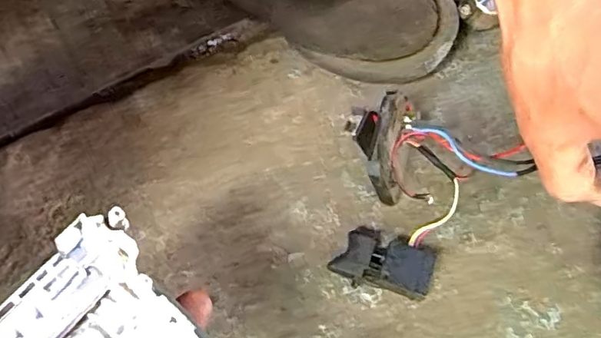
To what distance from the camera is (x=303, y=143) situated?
0.355 meters

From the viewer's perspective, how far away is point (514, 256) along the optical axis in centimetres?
31.4

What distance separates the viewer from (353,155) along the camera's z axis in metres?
0.347

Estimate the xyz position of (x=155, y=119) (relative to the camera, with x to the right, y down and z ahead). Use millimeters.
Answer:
(-104, -36, 368)

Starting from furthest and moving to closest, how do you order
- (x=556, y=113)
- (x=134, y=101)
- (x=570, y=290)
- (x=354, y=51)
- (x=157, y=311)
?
(x=134, y=101)
(x=354, y=51)
(x=570, y=290)
(x=556, y=113)
(x=157, y=311)

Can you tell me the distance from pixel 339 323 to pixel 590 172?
160 mm

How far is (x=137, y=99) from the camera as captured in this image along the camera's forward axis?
37.6 centimetres

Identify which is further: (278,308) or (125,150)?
(125,150)

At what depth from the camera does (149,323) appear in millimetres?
214

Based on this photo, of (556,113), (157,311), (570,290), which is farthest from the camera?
(570,290)

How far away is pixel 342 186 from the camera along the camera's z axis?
33.9 cm

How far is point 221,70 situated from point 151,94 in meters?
0.055

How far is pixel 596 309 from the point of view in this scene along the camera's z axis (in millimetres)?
299

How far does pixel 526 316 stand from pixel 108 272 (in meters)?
0.232

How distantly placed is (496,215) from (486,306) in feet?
0.189

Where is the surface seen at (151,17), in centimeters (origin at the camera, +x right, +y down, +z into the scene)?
(-12.0, -12.3, 41.6)

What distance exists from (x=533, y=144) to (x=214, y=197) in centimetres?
19.6

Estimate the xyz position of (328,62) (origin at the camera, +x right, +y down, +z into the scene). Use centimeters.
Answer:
(2.0, -7.6, 36.6)

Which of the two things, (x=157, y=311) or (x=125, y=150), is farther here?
(x=125, y=150)

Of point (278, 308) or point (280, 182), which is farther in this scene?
point (280, 182)

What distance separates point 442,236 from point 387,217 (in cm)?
3.6

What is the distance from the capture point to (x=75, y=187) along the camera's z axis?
1.150 feet

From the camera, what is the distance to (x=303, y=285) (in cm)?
31.4
